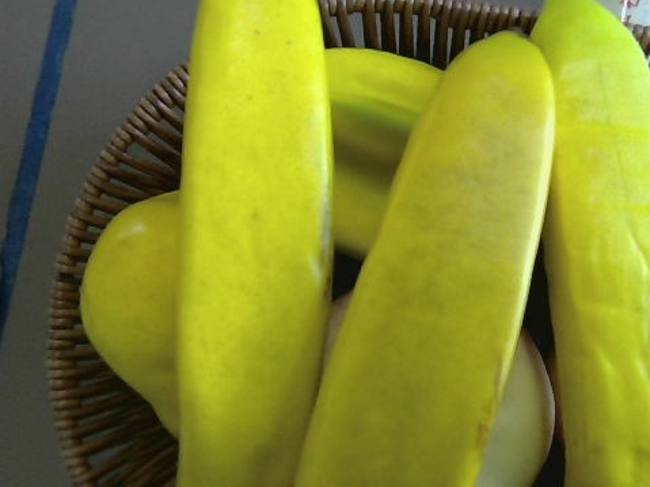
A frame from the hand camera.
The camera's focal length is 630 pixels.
How far away from the viewer does point (106, 33) sit?
0.271 meters
how far is it point (262, 4) to point (204, 118)
0.033 meters
How far is point (29, 468) away from point (238, 479)?
0.163 meters
Compute the norm of the vector from point (447, 251) to point (607, 236).
0.043 meters
how far away is point (262, 4) from the camera in this shot
0.154 meters
How far into the scene is point (607, 236), counting from the camera?
0.148 meters
Tell me how much more distant point (29, 468) is than point (204, 118).
0.119 meters
I need to know if point (238, 479) is closer than 0.07 meters to the camera. (yes/no)
no
